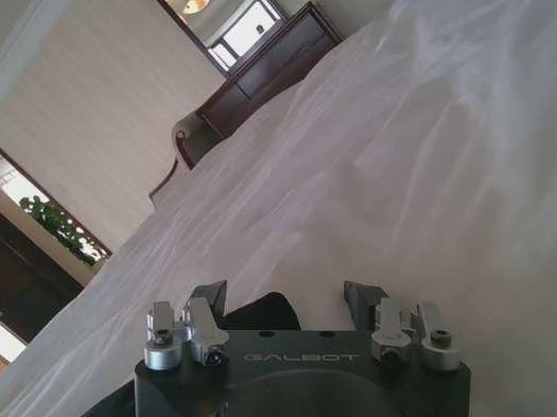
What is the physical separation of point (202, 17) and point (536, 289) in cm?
357.4

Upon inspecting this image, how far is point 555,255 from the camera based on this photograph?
5.30 inches

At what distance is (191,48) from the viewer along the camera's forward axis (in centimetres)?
342.1

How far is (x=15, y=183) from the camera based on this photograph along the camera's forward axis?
448.1 centimetres

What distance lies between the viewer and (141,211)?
421.3 cm

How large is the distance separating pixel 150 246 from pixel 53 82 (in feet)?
12.119

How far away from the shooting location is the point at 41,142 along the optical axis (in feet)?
13.271

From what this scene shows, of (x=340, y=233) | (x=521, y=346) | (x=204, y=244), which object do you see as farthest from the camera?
(x=204, y=244)

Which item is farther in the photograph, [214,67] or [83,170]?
[83,170]

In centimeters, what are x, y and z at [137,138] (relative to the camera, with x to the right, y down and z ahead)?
(-133.0, -66.0, 386.6)

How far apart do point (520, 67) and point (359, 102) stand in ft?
0.806

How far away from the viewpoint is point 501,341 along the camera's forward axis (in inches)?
5.03

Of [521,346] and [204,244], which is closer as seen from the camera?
[521,346]

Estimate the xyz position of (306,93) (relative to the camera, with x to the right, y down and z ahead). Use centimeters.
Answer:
(5.9, -24.4, 88.4)

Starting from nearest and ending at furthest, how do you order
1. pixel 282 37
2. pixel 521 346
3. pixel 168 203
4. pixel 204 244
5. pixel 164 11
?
pixel 521 346, pixel 204 244, pixel 168 203, pixel 282 37, pixel 164 11

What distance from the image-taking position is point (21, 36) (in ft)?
11.558

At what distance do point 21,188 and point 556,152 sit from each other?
17.261 feet

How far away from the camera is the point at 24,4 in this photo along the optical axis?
3306 mm

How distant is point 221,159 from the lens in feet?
3.500

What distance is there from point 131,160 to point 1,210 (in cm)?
197.0

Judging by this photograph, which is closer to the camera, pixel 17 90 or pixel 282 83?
pixel 282 83

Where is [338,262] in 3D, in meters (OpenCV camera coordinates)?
(0.032, 0.029, 0.226)

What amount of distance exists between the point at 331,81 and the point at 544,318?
67.9 centimetres
